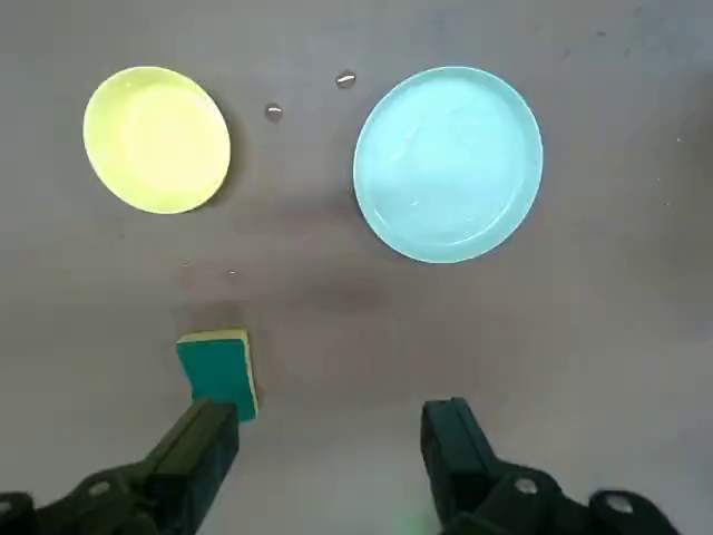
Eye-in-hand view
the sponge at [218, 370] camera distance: 45.1 centimeters.
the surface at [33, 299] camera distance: 44.1 centimeters.
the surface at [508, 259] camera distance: 46.3 centimeters.
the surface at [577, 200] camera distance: 44.8 centimeters.
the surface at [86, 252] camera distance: 42.9 centimeters.
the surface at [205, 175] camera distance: 40.2 centimeters.
